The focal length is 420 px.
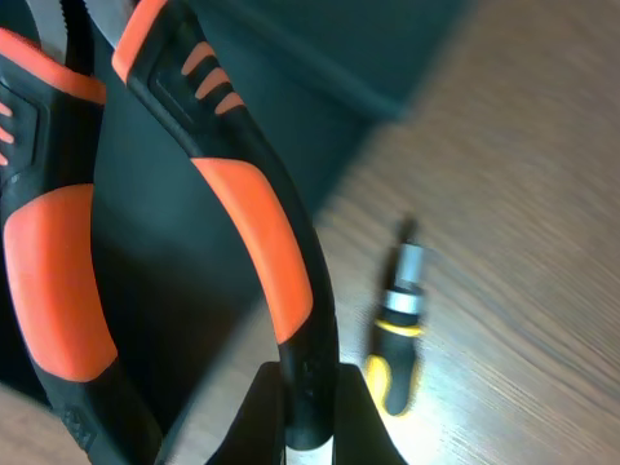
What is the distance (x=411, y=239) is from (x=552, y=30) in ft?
0.409

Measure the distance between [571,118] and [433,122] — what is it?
7.1 cm

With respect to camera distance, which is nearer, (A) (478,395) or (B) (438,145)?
(B) (438,145)

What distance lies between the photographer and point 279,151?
0.224 m

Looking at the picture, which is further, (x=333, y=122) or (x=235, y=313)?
(x=235, y=313)

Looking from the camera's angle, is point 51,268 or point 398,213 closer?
point 51,268

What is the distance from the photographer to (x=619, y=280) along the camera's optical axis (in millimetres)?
238

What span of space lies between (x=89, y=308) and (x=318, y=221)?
0.532 feet

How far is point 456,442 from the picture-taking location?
0.899 ft

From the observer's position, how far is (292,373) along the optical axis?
0.261 ft

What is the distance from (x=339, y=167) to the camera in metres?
0.225

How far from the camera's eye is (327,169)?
225 millimetres

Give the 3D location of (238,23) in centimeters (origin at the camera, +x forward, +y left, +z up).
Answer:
(20.4, 3.5, 10.2)

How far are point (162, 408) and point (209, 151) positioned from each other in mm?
257

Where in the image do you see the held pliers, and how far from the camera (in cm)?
(249, 218), 7.4 cm

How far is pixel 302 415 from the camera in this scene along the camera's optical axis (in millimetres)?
81

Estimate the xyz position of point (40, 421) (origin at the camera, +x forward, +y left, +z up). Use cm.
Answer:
(28.5, 18.5, -13.0)

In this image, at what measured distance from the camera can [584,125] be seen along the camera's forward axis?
0.216 meters
